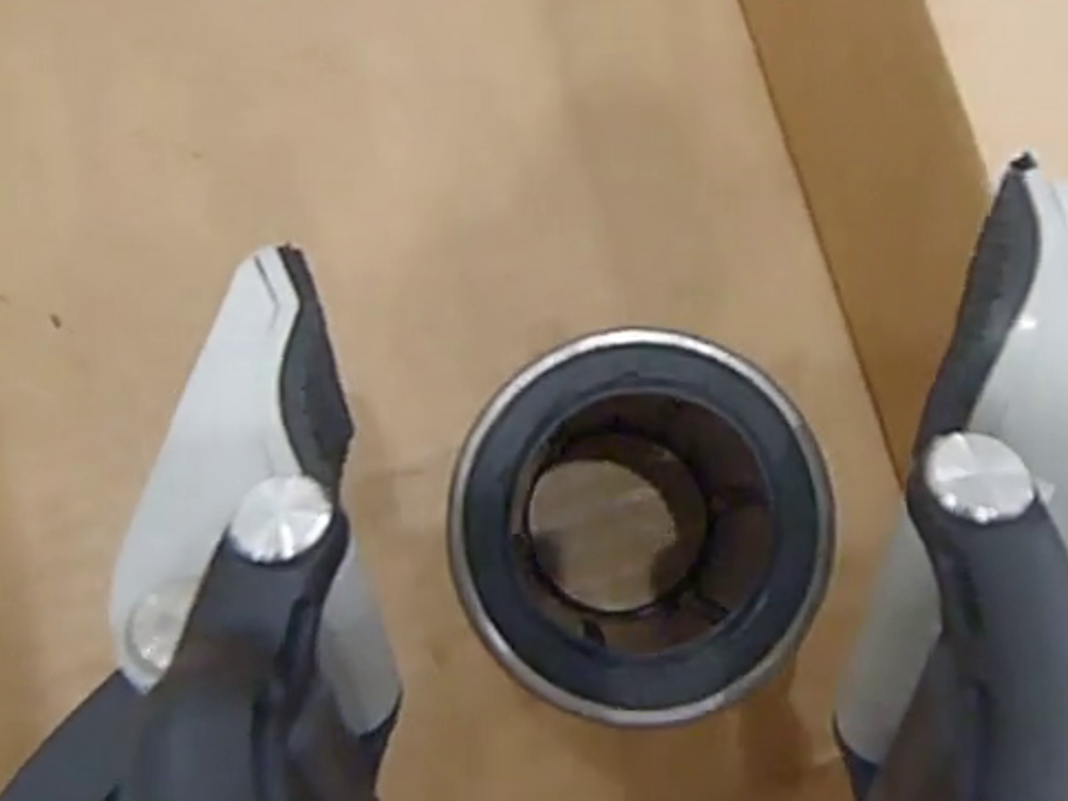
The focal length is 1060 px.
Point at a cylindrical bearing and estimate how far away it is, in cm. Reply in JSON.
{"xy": [643, 502], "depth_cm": 20.4}
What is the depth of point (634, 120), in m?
0.223
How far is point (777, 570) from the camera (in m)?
0.138
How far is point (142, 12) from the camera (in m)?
0.218
